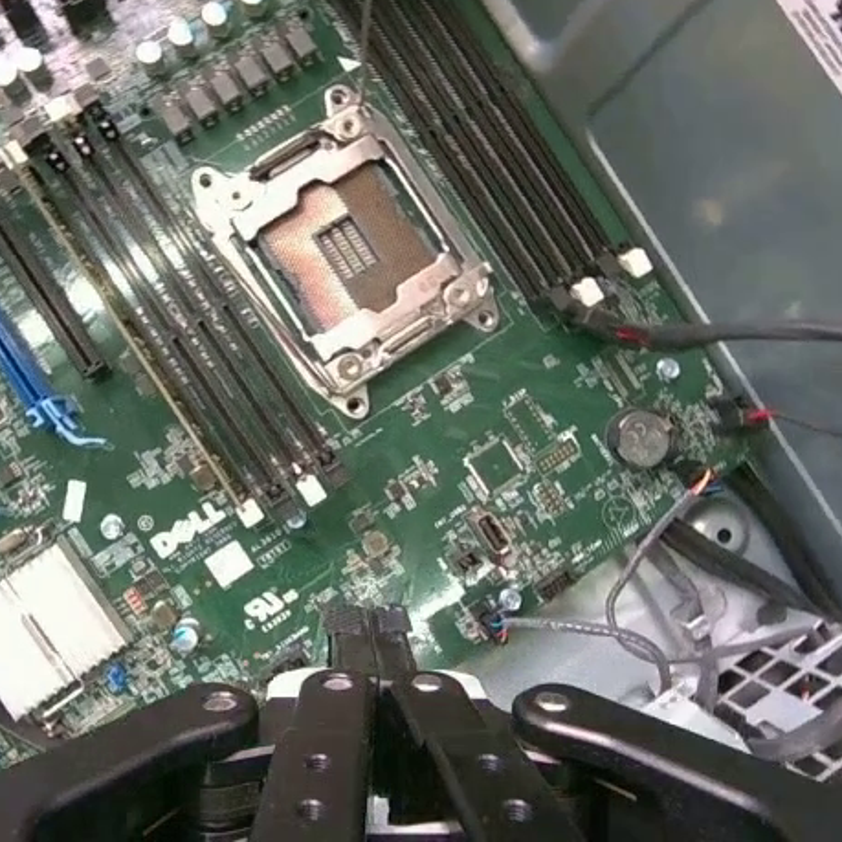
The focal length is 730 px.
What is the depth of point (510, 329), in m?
0.260
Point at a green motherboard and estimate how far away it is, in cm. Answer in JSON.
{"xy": [481, 483], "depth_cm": 25.7}
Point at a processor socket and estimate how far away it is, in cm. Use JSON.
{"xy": [342, 241], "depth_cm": 25.4}
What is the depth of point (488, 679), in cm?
25.6
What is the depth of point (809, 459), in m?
0.253
